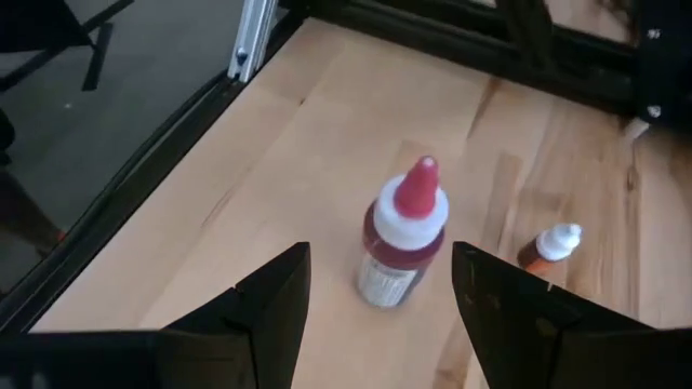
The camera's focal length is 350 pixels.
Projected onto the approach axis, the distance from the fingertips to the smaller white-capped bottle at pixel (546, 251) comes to 7.9 cm.
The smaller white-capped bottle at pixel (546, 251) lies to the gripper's right.
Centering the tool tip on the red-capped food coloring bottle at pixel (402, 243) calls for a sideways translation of 0.9 cm right.
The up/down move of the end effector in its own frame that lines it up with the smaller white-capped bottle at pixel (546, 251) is 4.3 cm down.
